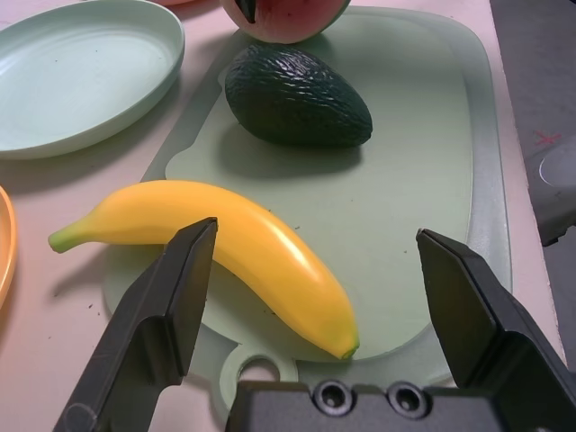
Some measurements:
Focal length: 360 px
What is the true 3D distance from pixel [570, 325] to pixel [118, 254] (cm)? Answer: 102.2 cm
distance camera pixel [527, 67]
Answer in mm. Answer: 1528 mm
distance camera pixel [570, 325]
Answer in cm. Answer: 83.6 cm
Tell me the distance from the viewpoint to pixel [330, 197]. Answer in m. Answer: 0.216 m
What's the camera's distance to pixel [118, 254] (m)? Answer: 0.207 m
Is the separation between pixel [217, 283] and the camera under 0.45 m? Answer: yes
